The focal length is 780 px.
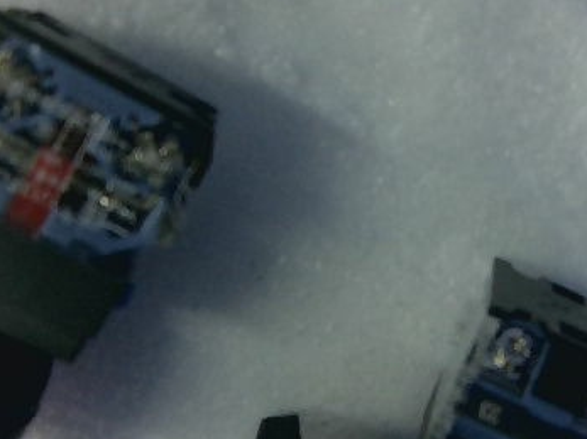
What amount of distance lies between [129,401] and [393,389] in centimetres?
5.0

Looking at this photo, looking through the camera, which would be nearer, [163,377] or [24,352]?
[24,352]

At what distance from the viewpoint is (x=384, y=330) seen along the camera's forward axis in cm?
15.0

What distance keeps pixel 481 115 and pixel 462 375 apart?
0.156 ft

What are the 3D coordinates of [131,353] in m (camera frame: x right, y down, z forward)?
(-0.030, 0.025, 0.150)

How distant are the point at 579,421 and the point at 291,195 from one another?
2.45 inches

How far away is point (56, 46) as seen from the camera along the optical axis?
10.9 centimetres

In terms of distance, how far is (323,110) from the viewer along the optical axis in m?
0.139

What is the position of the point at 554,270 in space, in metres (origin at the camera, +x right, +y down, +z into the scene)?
(0.050, 0.010, 0.149)

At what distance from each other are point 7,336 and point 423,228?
2.82 inches

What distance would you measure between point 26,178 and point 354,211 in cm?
5.8

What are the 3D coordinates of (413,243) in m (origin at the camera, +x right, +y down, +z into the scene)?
(0.022, 0.005, 0.146)

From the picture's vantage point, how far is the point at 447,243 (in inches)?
5.76

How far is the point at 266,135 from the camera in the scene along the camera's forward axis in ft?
0.461

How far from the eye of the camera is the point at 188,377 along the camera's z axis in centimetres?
15.2

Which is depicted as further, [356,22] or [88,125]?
[356,22]

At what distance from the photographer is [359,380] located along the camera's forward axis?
0.152 metres

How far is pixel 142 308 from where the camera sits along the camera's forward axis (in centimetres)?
14.8

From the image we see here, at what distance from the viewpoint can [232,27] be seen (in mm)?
135

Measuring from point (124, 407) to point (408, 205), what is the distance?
65 mm

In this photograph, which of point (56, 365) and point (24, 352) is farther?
point (56, 365)
